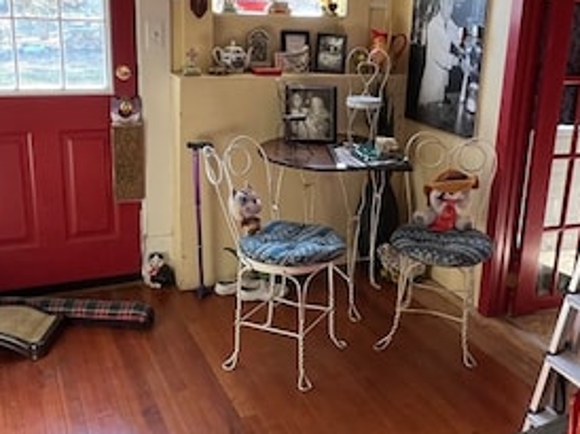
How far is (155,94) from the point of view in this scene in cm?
331

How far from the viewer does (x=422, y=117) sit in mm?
3528

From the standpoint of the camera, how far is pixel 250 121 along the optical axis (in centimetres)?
338

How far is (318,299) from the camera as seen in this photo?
3508mm

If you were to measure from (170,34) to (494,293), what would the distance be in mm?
2021

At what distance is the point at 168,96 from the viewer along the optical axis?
131 inches

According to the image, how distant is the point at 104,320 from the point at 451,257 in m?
1.61

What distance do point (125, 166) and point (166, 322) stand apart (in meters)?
0.79

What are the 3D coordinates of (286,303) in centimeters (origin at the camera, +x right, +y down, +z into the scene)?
(-1, 40, 319)

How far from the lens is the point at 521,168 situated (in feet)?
9.84

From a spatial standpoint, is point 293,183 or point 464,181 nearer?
point 464,181

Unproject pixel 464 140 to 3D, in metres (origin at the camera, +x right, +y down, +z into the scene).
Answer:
(0.88, -0.39, 3.24)

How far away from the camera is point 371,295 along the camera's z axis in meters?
3.56

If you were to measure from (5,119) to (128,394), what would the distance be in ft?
4.55

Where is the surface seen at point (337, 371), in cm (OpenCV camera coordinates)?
(21, 65, 284)

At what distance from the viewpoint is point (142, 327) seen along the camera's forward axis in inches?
125

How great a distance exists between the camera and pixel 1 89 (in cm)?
311

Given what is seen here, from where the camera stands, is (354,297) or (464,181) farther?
(354,297)

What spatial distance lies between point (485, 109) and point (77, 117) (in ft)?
6.41

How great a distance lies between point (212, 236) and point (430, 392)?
4.58 ft
